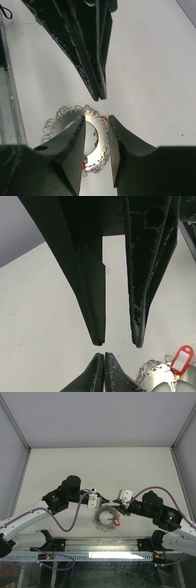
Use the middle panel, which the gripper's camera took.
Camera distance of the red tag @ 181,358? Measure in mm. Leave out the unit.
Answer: 376
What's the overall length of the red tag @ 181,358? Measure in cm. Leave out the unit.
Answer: 5.0
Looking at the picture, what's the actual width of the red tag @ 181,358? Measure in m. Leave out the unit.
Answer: 0.024
